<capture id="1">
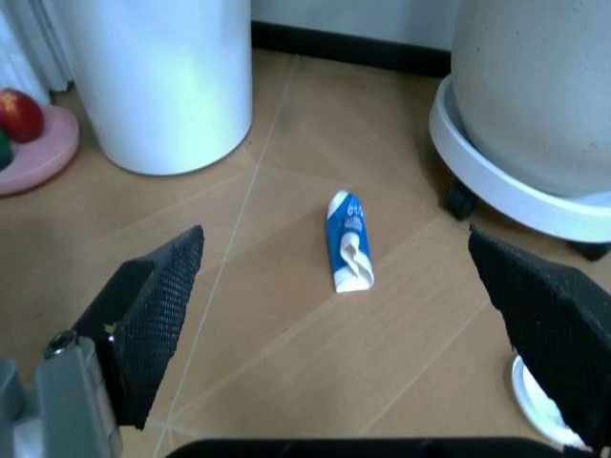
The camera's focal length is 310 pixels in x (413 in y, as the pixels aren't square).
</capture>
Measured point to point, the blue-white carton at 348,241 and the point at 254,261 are 6.5 inches apart.
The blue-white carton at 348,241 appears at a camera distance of 18.2 inches.
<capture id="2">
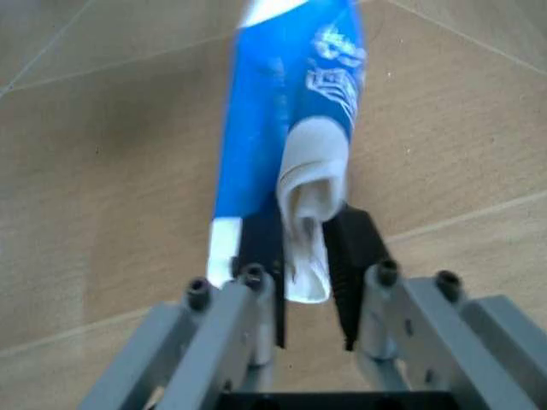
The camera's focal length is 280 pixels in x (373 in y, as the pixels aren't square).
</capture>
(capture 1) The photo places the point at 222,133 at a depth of 24.9 inches.
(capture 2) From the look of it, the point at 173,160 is 7.0 inches from the camera.
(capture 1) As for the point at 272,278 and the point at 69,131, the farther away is the point at 69,131.
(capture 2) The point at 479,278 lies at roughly 5.7 inches from the camera.
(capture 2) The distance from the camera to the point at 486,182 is 6.4 inches.
